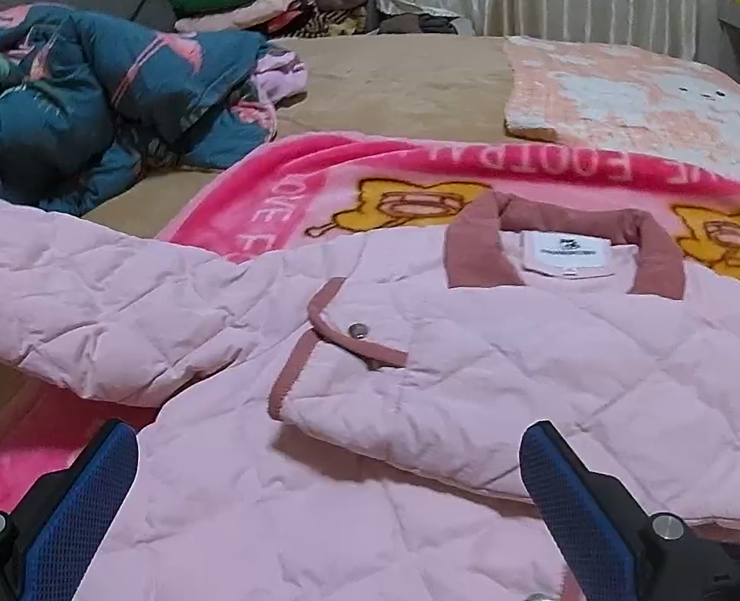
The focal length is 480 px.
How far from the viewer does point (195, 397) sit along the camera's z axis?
308mm

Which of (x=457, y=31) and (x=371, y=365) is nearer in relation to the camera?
(x=371, y=365)

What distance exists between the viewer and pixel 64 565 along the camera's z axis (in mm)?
64

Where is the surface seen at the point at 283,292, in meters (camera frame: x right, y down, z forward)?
(-0.072, -0.006, 0.393)

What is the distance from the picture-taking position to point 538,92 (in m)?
0.856

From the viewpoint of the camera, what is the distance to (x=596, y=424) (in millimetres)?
238

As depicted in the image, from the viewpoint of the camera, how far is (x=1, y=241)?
0.268 meters

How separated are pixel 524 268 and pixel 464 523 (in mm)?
250

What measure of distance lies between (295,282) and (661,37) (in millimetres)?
2664

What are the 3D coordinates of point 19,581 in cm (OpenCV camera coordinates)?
(-5.6, 4.7, 5.1)

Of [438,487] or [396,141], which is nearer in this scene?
[438,487]

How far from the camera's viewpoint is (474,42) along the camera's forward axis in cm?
130.0

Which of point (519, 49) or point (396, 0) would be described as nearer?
point (519, 49)

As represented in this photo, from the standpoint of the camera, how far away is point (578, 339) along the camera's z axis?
0.277m

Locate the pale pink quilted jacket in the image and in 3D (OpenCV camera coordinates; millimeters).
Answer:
(410, 403), at (23, 58, 262)

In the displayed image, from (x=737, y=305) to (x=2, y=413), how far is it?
0.680 metres

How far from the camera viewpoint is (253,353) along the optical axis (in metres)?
0.339

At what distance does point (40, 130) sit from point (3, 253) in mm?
450
